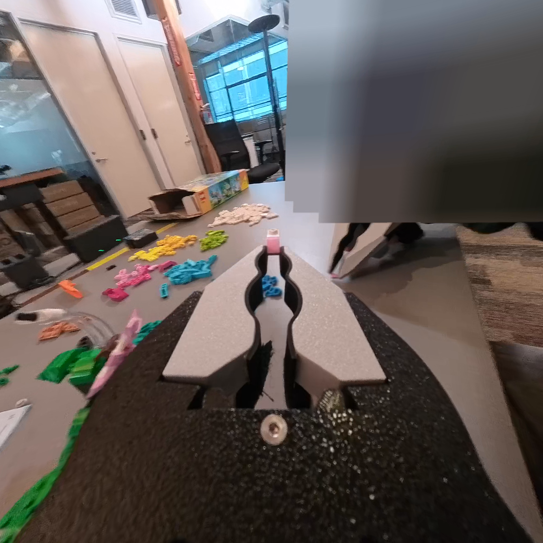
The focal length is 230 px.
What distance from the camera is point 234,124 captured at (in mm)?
2656

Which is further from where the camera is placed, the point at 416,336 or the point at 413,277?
the point at 413,277

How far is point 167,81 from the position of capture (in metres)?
4.241

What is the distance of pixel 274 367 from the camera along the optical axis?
0.188 meters

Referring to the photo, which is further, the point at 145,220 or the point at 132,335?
the point at 145,220

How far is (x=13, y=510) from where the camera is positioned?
135 millimetres

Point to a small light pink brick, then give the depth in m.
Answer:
[273,241], 0.139 m

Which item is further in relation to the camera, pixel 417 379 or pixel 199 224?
pixel 199 224

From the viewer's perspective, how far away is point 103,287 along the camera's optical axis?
14.54 inches

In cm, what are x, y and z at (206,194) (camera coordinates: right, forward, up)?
(-17.7, 61.9, 21.0)

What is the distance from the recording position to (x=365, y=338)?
2.98 inches

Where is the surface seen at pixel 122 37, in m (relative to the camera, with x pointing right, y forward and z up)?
(-2.276, 3.469, 3.568)

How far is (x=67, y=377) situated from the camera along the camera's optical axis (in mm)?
221

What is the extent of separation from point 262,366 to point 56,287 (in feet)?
1.428

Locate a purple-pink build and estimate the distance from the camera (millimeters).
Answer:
(117, 349), 157 millimeters

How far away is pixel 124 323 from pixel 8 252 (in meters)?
3.934

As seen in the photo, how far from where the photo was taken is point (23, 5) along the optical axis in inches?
102.09

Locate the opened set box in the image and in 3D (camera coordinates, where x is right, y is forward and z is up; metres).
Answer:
(202,194), at (-0.183, 0.609, 0.207)

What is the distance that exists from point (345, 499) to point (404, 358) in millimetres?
42

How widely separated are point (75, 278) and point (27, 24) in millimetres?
4435

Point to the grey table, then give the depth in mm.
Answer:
(241, 243), 412 mm
